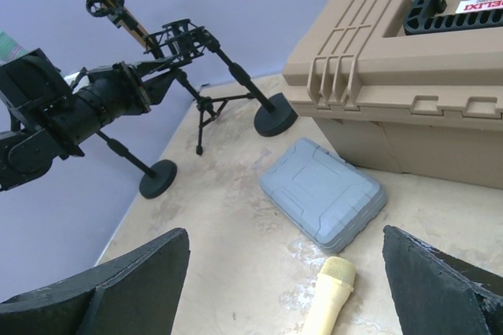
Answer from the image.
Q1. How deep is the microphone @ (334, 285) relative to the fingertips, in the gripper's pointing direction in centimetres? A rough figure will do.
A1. roughly 12cm

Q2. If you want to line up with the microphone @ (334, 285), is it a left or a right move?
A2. right

